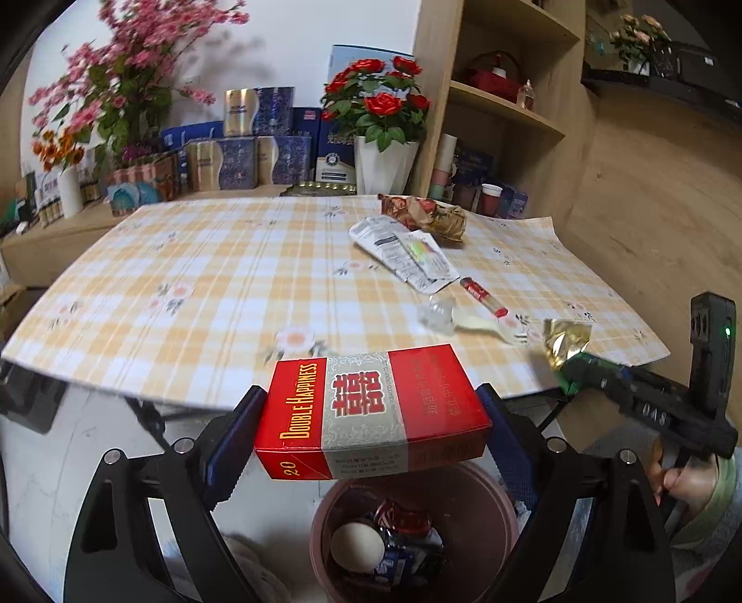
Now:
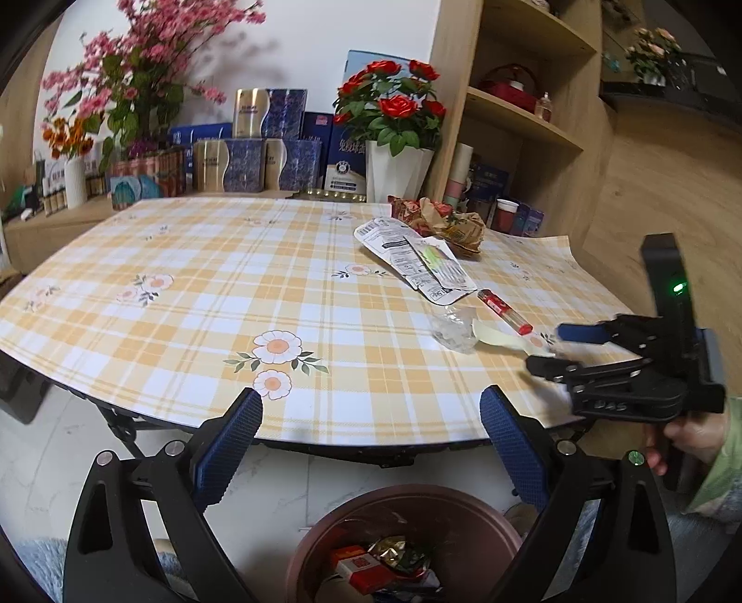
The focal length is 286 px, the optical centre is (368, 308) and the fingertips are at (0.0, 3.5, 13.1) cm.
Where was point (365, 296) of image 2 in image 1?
[362, 290]
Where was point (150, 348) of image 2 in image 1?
[187, 351]
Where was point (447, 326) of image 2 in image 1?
[431, 315]
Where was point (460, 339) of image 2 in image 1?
[441, 325]
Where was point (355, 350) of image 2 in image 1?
[358, 338]
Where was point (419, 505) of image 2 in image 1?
[419, 472]
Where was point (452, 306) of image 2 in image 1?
[436, 295]
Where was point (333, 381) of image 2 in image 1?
[343, 365]
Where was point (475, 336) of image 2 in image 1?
[454, 322]
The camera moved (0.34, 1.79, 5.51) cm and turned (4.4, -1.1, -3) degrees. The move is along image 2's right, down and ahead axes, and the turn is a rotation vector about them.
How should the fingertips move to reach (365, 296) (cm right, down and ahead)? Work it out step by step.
Same point in image 1: (362, 290)
Lens distortion: small
With the camera's turn undone = (362, 290) rotated by (-4.4, 1.1, 3) degrees = (368, 312)
Shift in y = 312 − 296 = 16 px
Pixels from centre = 312 − 308 = 4 px
Depth = (focal length × move down − pixels from centre × move ahead) / shift = (286 × 1.79 − 4 × 5.51) / 16 = (511.94 − 22.04) / 16 = 489.9 / 16 = 30.6 cm
Right of the camera = (x − centre x) × depth / focal length = (365 − 368) × 30.6 / 286 = -0.3 cm
Down from the camera = (y − centre y) × depth / focal length = (296 − 308) × 30.6 / 286 = -1.3 cm
Offset = (right, down, depth) − fingertips = (-0.3, -1.3, 30.6) − (0.0, 3.5, 13.1) = (-0.3, -4.8, 17.5) cm
Is that point where the fingertips would close? no
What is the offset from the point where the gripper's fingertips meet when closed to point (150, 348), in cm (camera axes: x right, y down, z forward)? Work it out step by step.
Same point in image 1: (187, 351)
Lens distortion: too large to triangulate
Depth ≈ 17.7 cm
Right of the camera ≈ -17.5 cm
Down from the camera ≈ 3.2 cm
Offset = (right, down, depth) − fingertips = (-17.5, 3.2, 17.7) − (0.0, 3.5, 13.1) = (-17.5, -0.3, 4.6) cm
Is that point where the fingertips would close? no
